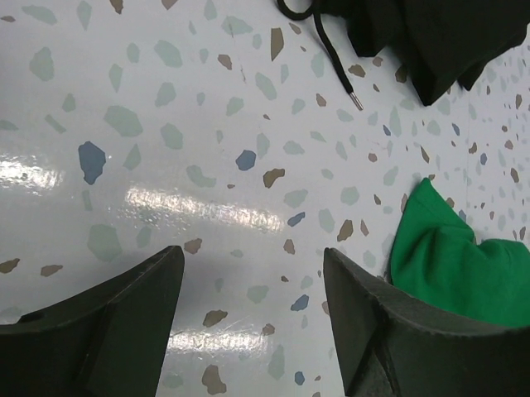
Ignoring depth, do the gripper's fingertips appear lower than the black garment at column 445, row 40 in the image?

Yes.

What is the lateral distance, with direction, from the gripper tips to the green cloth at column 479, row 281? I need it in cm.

17.8 centimetres to the right.

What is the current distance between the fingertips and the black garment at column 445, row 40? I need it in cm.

~25.1 centimetres.

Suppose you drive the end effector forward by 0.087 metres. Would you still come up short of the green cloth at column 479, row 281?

No.

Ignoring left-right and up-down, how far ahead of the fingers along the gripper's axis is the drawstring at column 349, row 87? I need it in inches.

~6.2 inches.

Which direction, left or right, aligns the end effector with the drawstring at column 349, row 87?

Right.

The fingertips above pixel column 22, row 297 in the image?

Yes.

